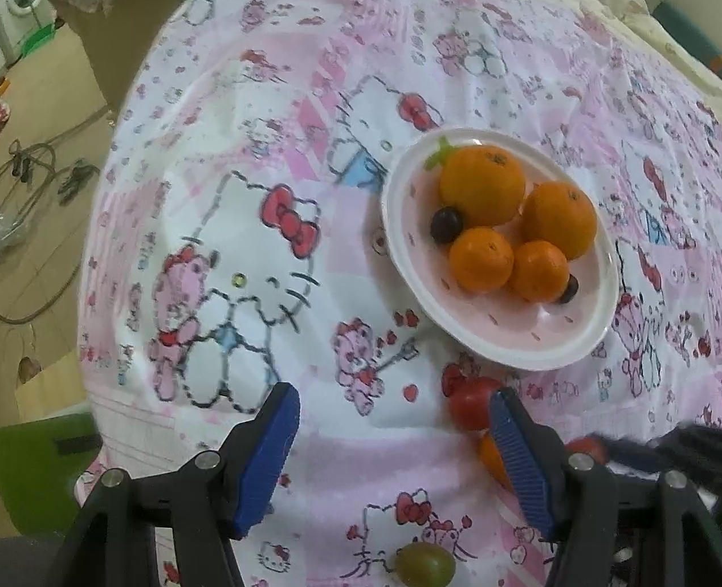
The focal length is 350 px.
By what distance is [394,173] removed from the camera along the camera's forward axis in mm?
222

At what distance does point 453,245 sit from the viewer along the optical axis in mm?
220

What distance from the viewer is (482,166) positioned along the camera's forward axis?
8.22 inches

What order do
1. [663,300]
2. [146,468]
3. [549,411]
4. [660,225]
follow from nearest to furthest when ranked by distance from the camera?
[146,468] < [549,411] < [663,300] < [660,225]

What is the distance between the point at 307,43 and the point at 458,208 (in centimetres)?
20.9

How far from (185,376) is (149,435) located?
0.132 ft

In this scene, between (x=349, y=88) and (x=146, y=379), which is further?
(x=349, y=88)

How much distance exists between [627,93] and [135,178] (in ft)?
1.964

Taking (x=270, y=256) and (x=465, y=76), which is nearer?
(x=270, y=256)

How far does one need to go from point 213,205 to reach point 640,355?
33.7 centimetres

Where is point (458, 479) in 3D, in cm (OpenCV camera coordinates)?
(5.5, 11.0, 18.0)

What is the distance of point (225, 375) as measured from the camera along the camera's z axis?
0.167 meters

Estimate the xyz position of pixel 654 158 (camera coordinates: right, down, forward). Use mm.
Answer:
(373, -180, 310)

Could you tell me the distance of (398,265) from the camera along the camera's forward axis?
7.73 inches

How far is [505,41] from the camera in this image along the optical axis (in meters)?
0.353

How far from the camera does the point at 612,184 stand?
0.274 metres

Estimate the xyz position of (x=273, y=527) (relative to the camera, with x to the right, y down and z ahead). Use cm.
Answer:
(-4.7, 11.7, 14.5)

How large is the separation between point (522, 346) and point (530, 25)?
0.504 metres

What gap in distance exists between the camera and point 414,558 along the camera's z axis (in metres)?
0.142

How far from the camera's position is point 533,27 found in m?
0.377

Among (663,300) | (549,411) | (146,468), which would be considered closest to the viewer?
(146,468)

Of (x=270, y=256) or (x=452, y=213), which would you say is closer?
(x=270, y=256)

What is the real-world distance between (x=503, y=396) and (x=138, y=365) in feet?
0.609
